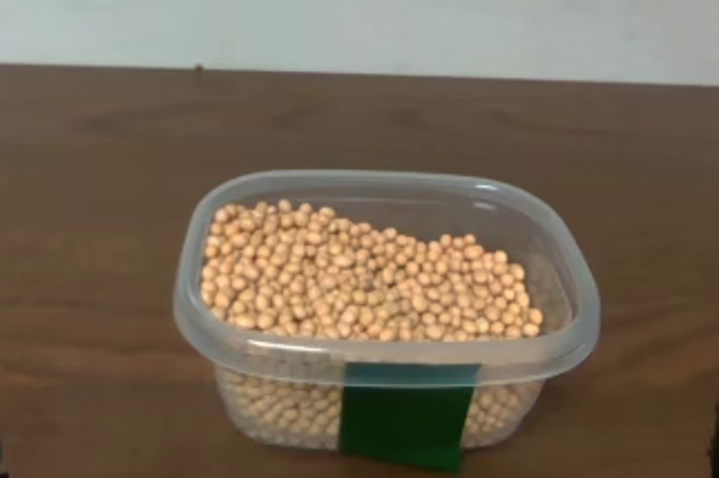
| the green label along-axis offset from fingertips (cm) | 13.6 |
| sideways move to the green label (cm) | 2.3 right |
